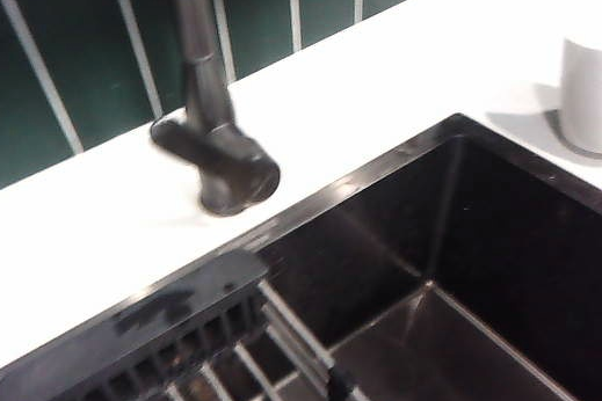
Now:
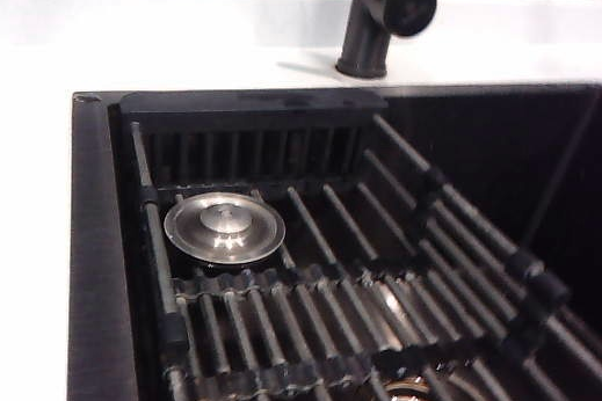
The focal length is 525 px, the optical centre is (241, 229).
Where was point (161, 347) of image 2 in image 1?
out of view
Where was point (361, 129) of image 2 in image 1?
[251, 297]
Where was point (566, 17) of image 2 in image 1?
[406, 26]
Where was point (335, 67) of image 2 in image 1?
[199, 201]
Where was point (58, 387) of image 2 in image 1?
out of view
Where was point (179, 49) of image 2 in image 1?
[28, 244]
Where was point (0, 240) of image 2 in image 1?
out of view
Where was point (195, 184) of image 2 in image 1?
out of view
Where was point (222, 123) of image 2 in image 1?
[111, 372]
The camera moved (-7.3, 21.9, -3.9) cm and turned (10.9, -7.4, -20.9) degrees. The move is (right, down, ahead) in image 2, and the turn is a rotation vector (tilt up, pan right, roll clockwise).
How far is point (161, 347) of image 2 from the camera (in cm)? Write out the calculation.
In image 1: out of view, so can't triangulate
Depth ≈ 22.2 cm
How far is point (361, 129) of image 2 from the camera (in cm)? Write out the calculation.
In image 1: (251, 297)
Lens distortion: small
Corrected for the turn = (251, 297) rotated by (-10.9, 7.4, 20.9) degrees = (275, 413)
Disparity in y = 413 - 129 = 284 px
Pixels from centre = 413 - 229 = 184 px
Depth = (focal length × move down - pixels from centre × move ahead) / disparity = (525 × 21.9 - 184 × (-3.9)) / 284 = (11497.5 - (-717.6)) / 284 = 12215.1 / 284 = 43.0 cm
